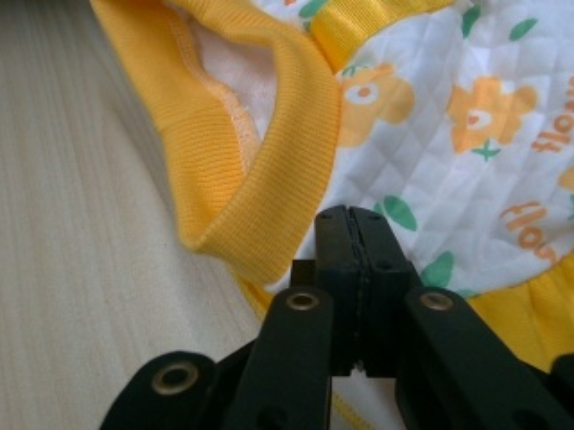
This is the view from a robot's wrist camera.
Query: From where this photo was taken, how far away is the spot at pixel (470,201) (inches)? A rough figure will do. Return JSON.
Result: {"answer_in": 4}
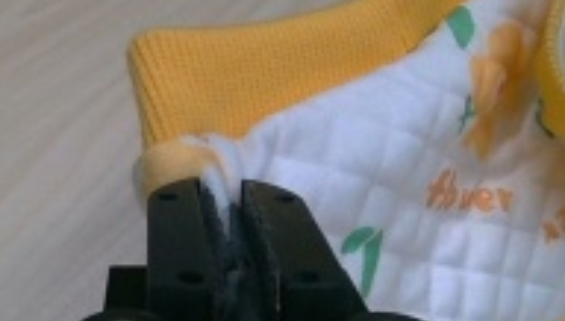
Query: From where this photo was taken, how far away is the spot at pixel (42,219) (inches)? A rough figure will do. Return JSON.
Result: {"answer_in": 8}
